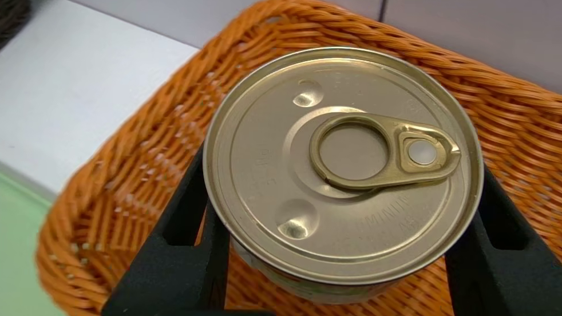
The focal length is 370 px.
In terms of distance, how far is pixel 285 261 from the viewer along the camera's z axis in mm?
79

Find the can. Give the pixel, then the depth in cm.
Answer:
(340, 169), 8.9 cm

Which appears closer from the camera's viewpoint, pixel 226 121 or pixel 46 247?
pixel 226 121

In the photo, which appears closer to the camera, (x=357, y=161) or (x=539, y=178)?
(x=357, y=161)

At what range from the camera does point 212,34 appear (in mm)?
307

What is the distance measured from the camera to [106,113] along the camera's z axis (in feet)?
0.996

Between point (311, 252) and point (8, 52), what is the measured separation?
38.9 cm

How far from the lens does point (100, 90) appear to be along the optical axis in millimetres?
317

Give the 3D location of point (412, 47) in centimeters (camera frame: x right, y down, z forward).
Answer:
(7.3, -6.1, 19.9)

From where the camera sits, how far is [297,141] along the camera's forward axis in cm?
9.3

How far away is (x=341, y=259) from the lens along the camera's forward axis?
0.078 meters

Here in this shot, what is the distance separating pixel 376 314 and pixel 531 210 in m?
0.108

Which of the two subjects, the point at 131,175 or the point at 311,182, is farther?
the point at 131,175

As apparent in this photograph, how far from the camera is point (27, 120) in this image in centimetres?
30.4

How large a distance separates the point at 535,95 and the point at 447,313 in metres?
0.127

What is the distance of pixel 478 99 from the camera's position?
196 millimetres

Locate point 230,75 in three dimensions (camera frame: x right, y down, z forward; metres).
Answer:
(-0.029, -0.048, 0.216)

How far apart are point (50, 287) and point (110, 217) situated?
3.7 cm
